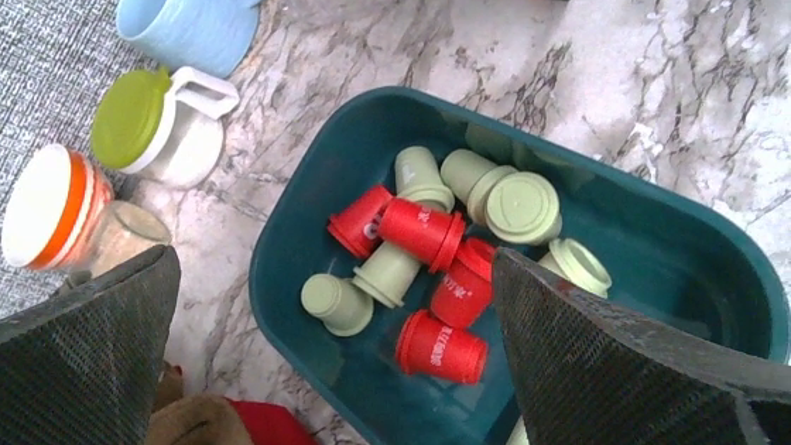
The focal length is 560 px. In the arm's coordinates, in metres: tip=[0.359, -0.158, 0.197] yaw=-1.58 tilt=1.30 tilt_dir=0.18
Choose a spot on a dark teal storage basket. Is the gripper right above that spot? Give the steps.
Dark teal storage basket: pixel (682, 264)
Going straight down, the gripper lands at: (524, 331)
Error right in the image ≈ 0.080 m
Error up in the image ≈ 0.025 m
Image right, in the arm's axes = (cos(yaw), sin(yaw)) = (cos(-1.58), sin(-1.58)) = (-0.009, -1.000)
Image up, in the arm's axes = (-sin(yaw), cos(yaw)) = (1.000, -0.009)
Move = error right × image right + error up × image up = 0.080 × (-0.009, -1.000) + 0.025 × (1.000, -0.009) = (0.024, -0.080) m
Goal = tip + move = (0.359, -0.158) + (0.024, -0.080) = (0.383, -0.238) m
Length of the move = √(0.024² + (-0.080)²) = 0.084 m
Lined up (within 0.02 m)? 0.084 ≥ 0.02, so no
